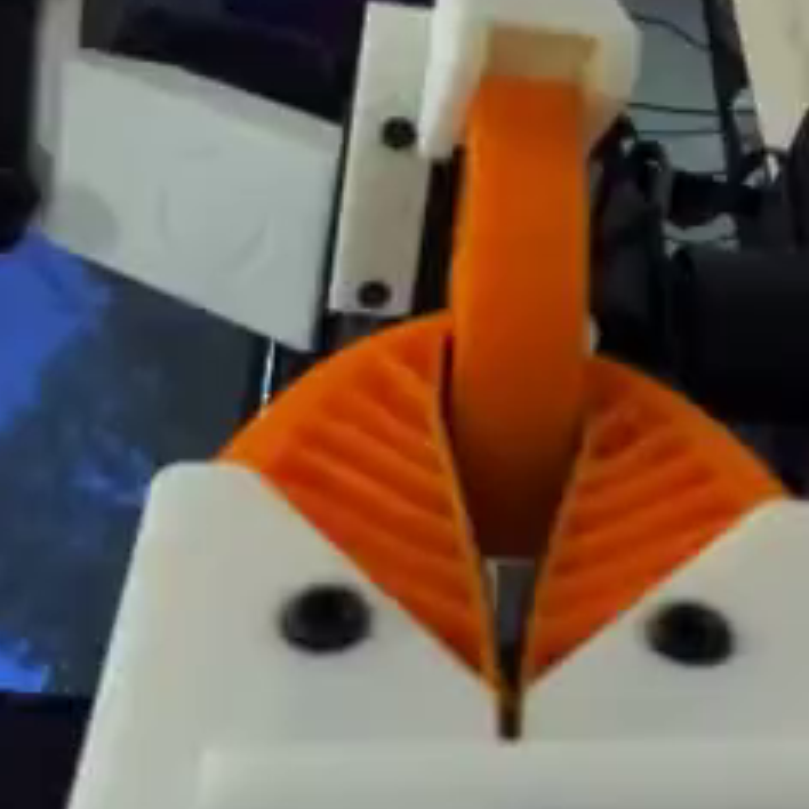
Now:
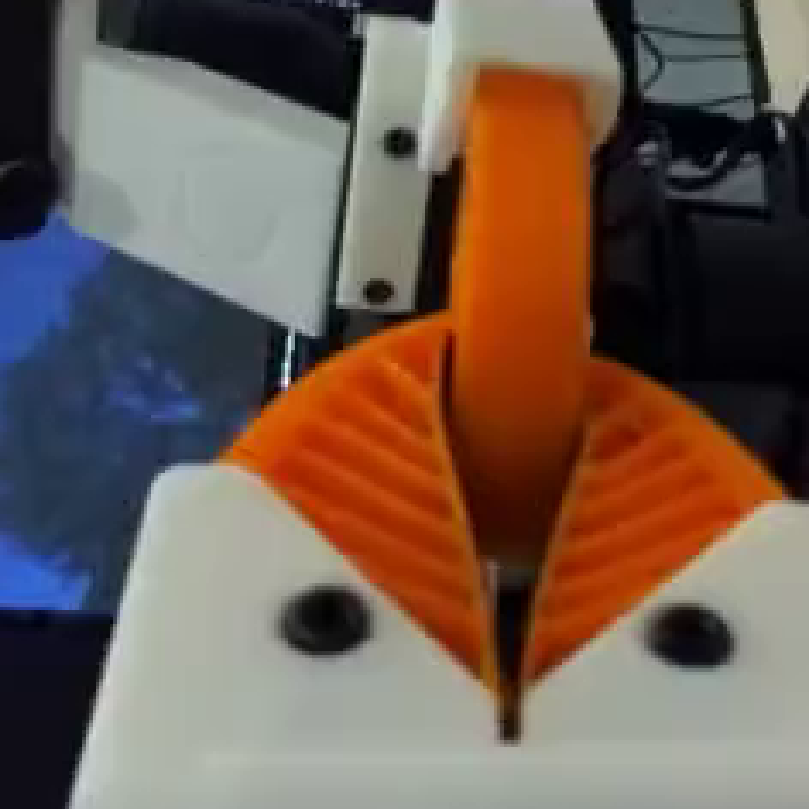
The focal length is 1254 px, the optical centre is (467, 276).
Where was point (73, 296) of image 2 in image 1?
[42, 376]
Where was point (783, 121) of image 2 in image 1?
[776, 157]
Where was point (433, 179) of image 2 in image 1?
[433, 173]
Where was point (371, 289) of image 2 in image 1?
[366, 292]
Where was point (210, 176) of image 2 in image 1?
[196, 178]
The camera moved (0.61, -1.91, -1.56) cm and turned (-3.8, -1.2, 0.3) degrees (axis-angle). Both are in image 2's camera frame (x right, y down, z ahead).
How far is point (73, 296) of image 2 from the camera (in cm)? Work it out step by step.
Match in image 1: (42, 376)
Lens distortion: small
With the camera's turn undone = (42, 376) rotated by (3.8, 1.2, -0.3) degrees = (73, 294)
Disparity in y = 294 - 296 = -2 px, too small to triangulate
Estimated depth ≈ 251.7 cm
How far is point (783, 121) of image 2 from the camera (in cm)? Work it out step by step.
Match in image 1: (776, 157)
Lens distortion: small
With the camera's turn undone = (776, 157) rotated by (3.8, 1.2, -0.3) degrees = (806, 70)
Disparity in y = 70 - 121 = -51 px
Pixels from centre = 70 - 276 = -206 px
Depth = (focal length · move down - pixels from centre · move ahead) / disparity = (1254 · (-1.91) - (-206) · (-1.56)) / (-51) = (-2395.14 - 321.36) / (-51) = -2716.5 / (-51) = 53.3 cm
